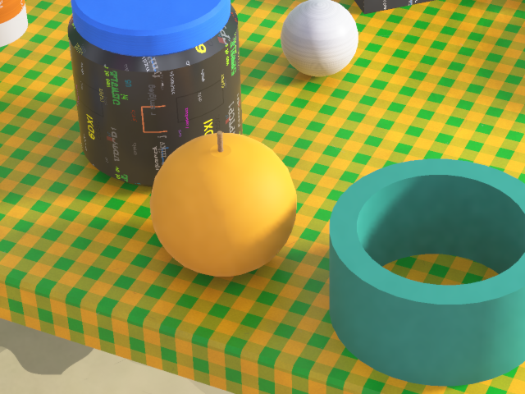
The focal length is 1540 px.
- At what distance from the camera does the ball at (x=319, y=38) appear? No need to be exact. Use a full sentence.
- The estimated depth of the ball at (x=319, y=38) from the camera is 83 cm.
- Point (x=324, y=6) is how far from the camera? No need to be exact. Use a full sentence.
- Seen from the camera, point (x=324, y=6) lies at a depth of 83 cm.
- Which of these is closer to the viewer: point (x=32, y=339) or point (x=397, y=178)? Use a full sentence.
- Comparing point (x=32, y=339) and point (x=397, y=178), the smaller distance from the camera belongs to point (x=397, y=178).
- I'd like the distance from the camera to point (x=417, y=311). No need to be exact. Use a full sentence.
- The distance from the camera to point (x=417, y=311) is 64 cm.
